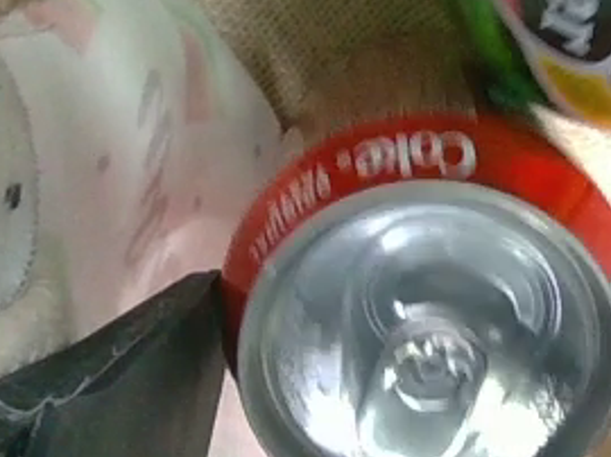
Give me the range from the camera to point <603, 55>. Report lengths in m. Leave out the unit.
Answer:
0.096
How far away from the viewer does the red cola can at <428, 365> sit, in m? Leave out the unit.
Answer:
0.121
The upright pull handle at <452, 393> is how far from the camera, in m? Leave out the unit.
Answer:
Upright pull handle not found
Distance of point <279, 71> from the lens, in m? Leave out the unit.
Answer:
0.226
